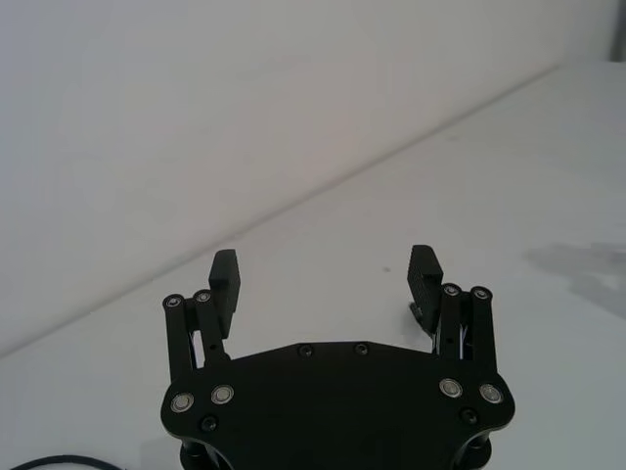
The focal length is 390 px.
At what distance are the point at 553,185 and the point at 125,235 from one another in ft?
1.70

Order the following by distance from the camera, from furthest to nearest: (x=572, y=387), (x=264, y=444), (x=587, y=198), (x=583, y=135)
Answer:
(x=583, y=135), (x=587, y=198), (x=572, y=387), (x=264, y=444)

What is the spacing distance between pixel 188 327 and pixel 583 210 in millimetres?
456

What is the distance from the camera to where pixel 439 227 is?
0.47 m

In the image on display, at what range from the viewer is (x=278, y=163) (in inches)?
20.22

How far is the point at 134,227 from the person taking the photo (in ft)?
1.41

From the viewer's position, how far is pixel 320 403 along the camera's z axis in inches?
4.01

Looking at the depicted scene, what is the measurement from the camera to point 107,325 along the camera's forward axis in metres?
0.45

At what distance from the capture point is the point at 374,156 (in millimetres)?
616

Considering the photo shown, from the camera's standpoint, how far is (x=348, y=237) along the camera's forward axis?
0.50 m

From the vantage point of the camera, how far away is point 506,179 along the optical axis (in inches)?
20.26

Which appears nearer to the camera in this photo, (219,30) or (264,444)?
(264,444)

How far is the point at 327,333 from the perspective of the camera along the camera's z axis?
0.38 meters

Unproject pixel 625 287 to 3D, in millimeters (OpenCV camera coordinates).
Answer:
(275, 44, 334)

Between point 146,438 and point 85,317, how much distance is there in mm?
201

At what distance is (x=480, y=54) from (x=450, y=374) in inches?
27.09

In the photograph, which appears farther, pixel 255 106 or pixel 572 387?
pixel 255 106

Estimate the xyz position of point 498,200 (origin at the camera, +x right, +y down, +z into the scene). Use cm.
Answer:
(23.6, -4.6, 48.5)

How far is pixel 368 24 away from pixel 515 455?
514 millimetres

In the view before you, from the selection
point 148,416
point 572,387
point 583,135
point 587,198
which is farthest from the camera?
point 583,135

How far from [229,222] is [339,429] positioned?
16.80 inches

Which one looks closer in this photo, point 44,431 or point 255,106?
point 44,431

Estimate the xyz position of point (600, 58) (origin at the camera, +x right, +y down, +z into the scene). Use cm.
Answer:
(59.3, -36.7, 78.5)
